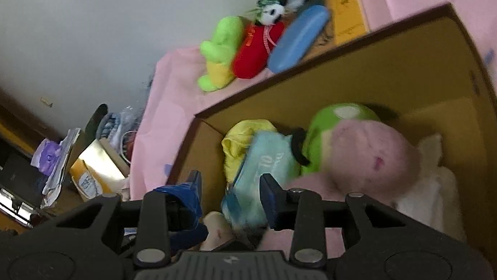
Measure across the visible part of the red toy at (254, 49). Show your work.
Physical span ≈ 12.3 cm
Edge pixels: (240, 78), (267, 25)
Apparent span = √((267 - 240)² + (78 - 25)²) = 59 px
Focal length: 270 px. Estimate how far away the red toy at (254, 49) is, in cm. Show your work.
Depth = focal length · physical span / apparent span = 270 · 12.3 / 59 = 56.3 cm
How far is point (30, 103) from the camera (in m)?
1.46
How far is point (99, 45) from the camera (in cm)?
86.0
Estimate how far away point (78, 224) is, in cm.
7.0
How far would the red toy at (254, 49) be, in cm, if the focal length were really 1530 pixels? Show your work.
Depth = focal length · physical span / apparent span = 1530 · 12.3 / 59 = 319.0 cm
